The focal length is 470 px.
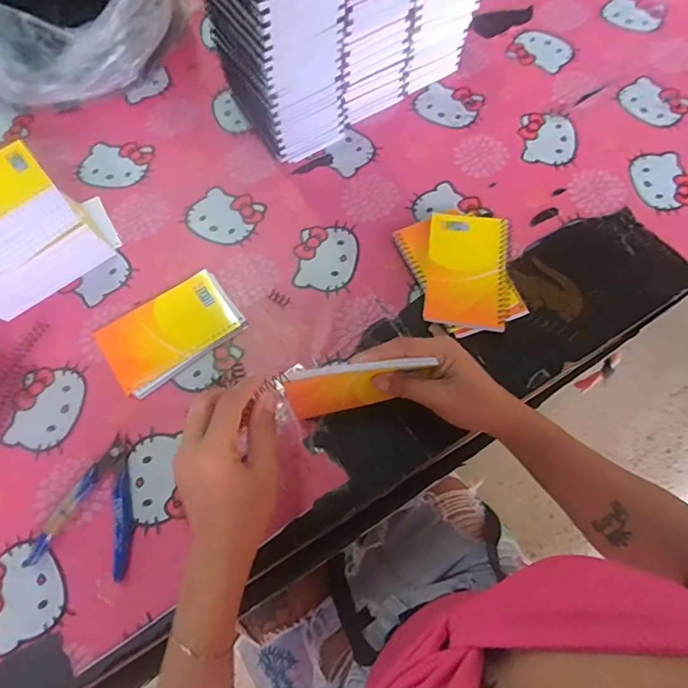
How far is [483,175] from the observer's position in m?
0.564

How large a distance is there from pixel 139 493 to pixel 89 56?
47.8 cm

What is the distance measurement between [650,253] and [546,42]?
33.6 cm

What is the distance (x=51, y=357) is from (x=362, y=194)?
37.9 centimetres

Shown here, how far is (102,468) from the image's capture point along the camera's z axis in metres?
0.440

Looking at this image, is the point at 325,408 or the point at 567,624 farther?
the point at 325,408

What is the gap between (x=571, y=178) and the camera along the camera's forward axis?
56.8 centimetres

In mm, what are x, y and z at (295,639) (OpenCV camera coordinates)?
(-53, 325, 521)

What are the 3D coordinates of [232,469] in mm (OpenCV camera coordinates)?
(-79, 88, 335)

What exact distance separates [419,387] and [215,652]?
245mm

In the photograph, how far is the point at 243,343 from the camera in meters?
0.486

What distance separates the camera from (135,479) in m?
0.436

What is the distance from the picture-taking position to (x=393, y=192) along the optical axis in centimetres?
55.5

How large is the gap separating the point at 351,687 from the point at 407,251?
42.7 centimetres

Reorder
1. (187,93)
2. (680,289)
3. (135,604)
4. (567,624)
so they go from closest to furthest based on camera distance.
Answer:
1. (567,624)
2. (135,604)
3. (680,289)
4. (187,93)

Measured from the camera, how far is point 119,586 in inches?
16.06

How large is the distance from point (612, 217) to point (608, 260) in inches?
2.26

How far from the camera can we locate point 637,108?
0.608 m

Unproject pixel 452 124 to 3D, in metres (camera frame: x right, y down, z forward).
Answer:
(0.135, -0.274, 0.591)

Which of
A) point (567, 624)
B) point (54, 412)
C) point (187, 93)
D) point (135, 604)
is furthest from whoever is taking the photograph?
point (187, 93)

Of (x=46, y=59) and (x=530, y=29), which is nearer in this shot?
(x=46, y=59)

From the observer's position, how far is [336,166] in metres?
0.570

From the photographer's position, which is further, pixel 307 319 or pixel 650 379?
pixel 650 379
